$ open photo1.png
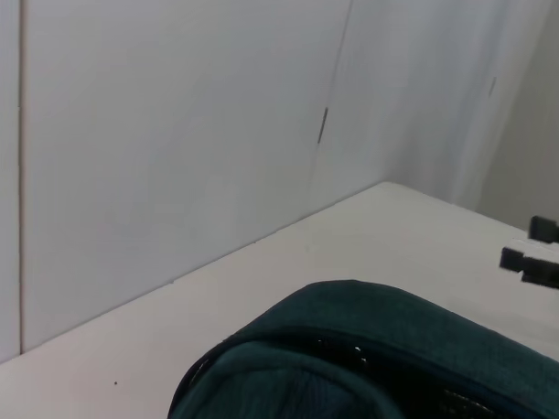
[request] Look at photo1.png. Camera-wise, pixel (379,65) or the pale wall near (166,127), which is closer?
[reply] the pale wall near (166,127)
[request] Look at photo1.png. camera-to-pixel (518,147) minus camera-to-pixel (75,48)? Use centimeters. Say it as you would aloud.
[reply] one hundred twenty-two centimetres
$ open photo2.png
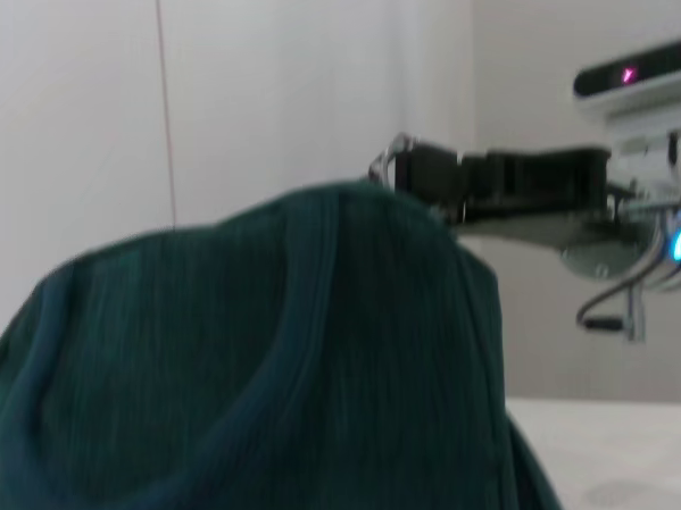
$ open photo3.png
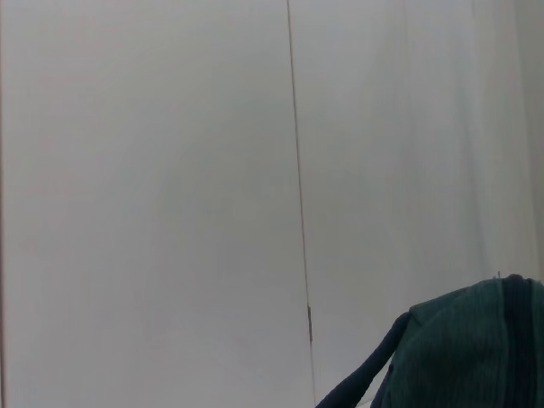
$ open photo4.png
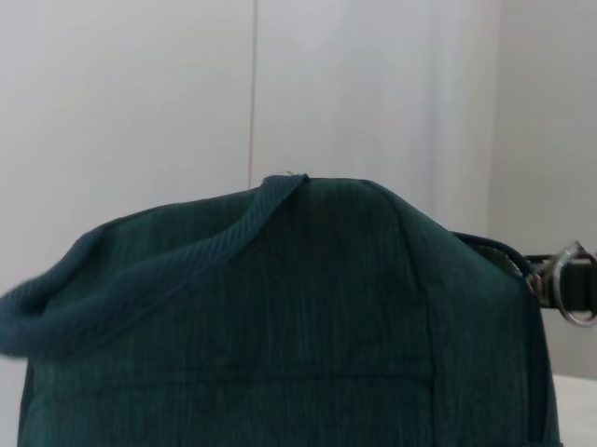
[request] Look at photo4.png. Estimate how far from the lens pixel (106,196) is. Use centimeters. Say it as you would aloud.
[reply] fifty centimetres
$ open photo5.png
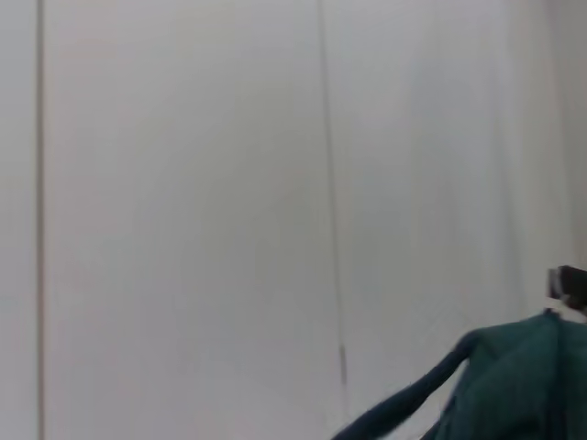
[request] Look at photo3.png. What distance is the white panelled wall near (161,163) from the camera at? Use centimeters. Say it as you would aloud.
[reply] fifty-two centimetres
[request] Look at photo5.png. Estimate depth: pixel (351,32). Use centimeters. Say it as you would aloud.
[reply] seventy-eight centimetres
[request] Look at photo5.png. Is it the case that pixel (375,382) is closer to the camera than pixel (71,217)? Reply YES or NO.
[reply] NO
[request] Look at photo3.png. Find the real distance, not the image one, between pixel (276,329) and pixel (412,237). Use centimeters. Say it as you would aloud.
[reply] thirty-eight centimetres
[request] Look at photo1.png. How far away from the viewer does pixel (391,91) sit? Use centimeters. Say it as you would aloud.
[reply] seventy-six centimetres
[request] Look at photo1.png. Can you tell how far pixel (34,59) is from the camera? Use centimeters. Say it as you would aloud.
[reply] thirty-one centimetres
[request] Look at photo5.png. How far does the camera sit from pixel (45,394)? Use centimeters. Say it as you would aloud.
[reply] forty-one centimetres
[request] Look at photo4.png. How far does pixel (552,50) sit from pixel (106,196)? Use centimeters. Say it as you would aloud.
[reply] one hundred thirty-nine centimetres
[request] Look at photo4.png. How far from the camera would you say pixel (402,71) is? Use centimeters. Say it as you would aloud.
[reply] one hundred one centimetres
